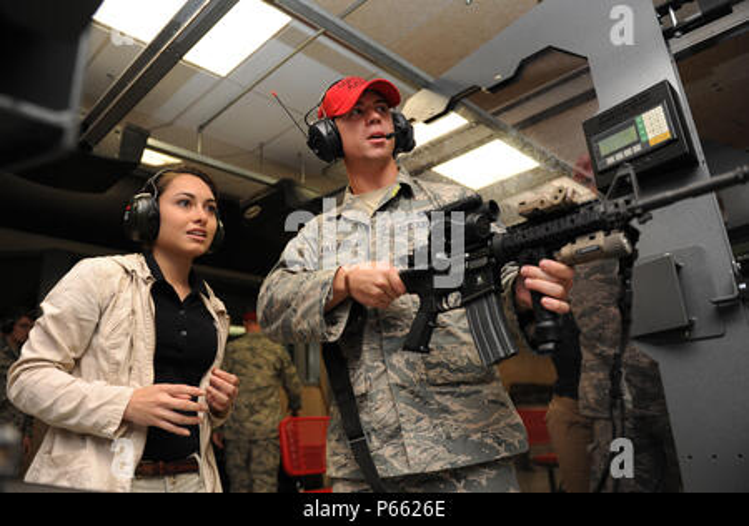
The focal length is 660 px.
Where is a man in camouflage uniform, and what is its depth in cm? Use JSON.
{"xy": [376, 318], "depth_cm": 152.8}
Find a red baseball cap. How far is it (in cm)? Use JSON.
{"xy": [353, 94], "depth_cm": 168.3}
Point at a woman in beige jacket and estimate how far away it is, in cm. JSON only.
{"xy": [125, 352], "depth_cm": 145.8}
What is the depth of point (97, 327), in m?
1.467
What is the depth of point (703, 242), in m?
1.385
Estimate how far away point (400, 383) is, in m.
1.449
